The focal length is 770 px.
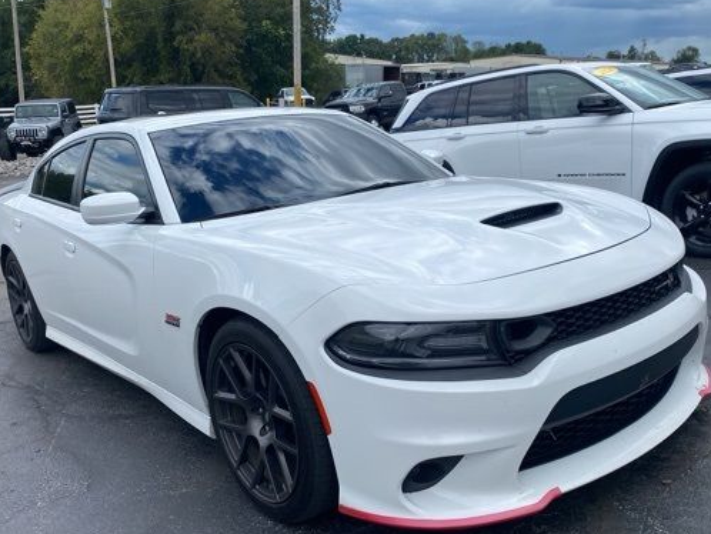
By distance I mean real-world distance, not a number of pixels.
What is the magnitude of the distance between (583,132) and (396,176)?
3552mm

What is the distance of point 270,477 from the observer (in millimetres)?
2958

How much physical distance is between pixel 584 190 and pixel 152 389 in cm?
238

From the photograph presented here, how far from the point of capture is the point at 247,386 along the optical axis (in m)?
2.97

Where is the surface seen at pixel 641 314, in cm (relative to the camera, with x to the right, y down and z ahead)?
(105, 18, 278)

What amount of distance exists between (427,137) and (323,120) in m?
4.01

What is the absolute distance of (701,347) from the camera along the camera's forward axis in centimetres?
319

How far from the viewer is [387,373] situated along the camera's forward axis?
96.1 inches

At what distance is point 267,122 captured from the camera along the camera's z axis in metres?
4.16

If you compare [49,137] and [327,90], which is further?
[327,90]

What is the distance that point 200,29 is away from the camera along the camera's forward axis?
44.9 meters

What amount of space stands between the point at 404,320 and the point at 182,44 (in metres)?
45.2

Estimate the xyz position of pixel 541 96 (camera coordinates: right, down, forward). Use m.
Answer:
(1.82, -1.66, 7.43)

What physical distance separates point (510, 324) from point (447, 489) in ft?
1.86

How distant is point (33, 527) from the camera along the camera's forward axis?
3.14m

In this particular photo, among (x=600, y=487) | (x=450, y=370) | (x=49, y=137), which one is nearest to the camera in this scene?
(x=450, y=370)

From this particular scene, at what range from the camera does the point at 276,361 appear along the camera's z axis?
107 inches

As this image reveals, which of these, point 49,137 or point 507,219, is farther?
point 49,137

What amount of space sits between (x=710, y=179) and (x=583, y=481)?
15.5 feet

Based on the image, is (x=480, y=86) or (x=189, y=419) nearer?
(x=189, y=419)

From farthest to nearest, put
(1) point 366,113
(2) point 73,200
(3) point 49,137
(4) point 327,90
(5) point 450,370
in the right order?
(4) point 327,90 → (1) point 366,113 → (3) point 49,137 → (2) point 73,200 → (5) point 450,370

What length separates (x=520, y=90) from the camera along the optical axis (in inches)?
299

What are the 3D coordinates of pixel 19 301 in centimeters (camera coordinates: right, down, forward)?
(-237, 25, 546)
